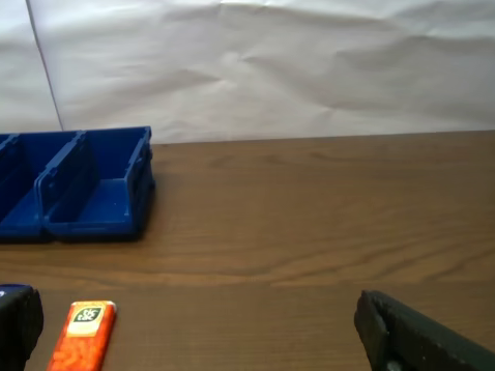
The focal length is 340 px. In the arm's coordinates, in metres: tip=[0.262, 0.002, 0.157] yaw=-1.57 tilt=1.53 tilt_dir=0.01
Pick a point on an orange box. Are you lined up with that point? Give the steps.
Orange box: at (85, 329)
Spot straight below the gripper: below the picture
Gap right in the picture ~ -0.106 m
Gap up in the picture ~ 0.101 m
Picture right, in the arm's axes = (cos(yaw), sin(yaw)) = (cos(-1.57), sin(-1.57)) = (0.001, -1.000)
Picture up, in the arm's axes = (-sin(yaw), cos(yaw)) = (1.000, 0.001)
Move = gap right * picture right + gap up * picture up = -0.106 * (0.001, -1.000) + 0.101 * (1.000, 0.001) = (0.101, 0.106) m
Target = tip + move = (0.262, 0.002) + (0.101, 0.106) = (0.363, 0.108) m
Distance to move = sqrt(0.101**2 + 0.106**2) = 0.146 m
Lined up (within 0.02 m)? 0.146 >= 0.02, so no
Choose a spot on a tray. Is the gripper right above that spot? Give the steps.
Tray: at (17, 200)
Spot straight below the gripper: below the picture
Gap right in the picture ~ -0.273 m
Gap up in the picture ~ 0.314 m
Picture right, in the arm's axes = (cos(yaw), sin(yaw)) = (cos(-1.57), sin(-1.57)) = (0.001, -1.000)
Picture up, in the arm's axes = (-sin(yaw), cos(yaw)) = (1.000, 0.001)
Move = gap right * picture right + gap up * picture up = -0.273 * (0.001, -1.000) + 0.314 * (1.000, 0.001) = (0.314, 0.273) m
Target = tip + move = (0.262, 0.002) + (0.314, 0.273) = (0.576, 0.275) m
Distance to move = sqrt(0.314**2 + 0.273**2) = 0.416 m
Lined up (within 0.02 m)? 0.416 >= 0.02, so no
